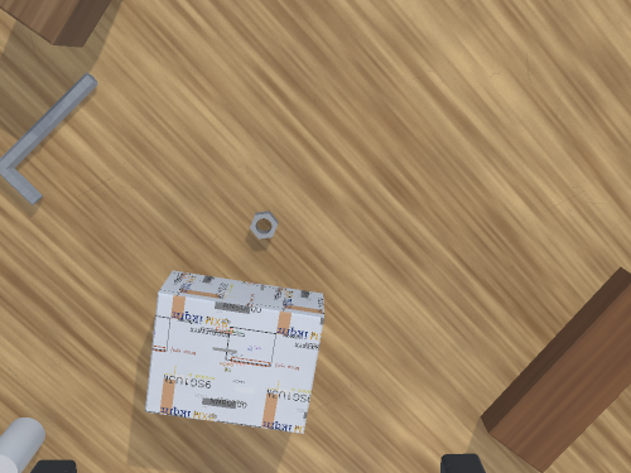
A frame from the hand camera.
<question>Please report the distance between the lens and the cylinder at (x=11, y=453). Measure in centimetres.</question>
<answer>approximately 35.9 centimeters</answer>
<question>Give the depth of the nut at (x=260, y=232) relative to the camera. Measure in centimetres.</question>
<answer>approximately 36.1 centimeters</answer>
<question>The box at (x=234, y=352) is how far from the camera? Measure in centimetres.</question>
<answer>approximately 34.1 centimeters</answer>
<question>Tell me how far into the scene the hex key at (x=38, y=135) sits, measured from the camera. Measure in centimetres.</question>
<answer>approximately 34.7 centimeters</answer>
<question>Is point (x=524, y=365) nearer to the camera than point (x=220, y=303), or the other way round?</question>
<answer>point (x=220, y=303)</answer>
